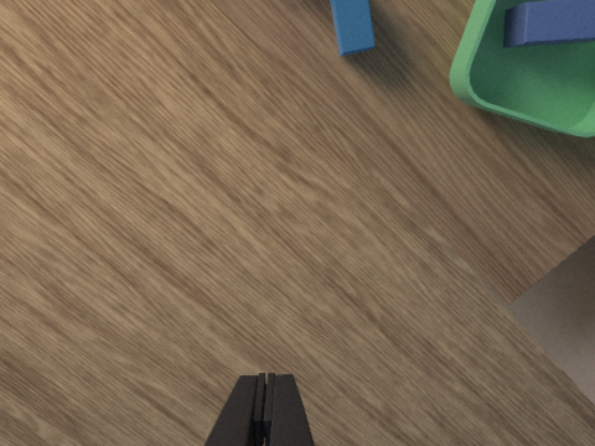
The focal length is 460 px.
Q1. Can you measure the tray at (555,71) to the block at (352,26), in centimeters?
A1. 19.2 cm

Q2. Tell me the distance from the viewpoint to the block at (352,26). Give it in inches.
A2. 14.6 in

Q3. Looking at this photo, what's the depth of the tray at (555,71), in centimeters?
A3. 40.9 cm

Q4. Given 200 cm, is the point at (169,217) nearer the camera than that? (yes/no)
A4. Yes

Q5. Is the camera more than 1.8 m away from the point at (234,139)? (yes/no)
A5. No

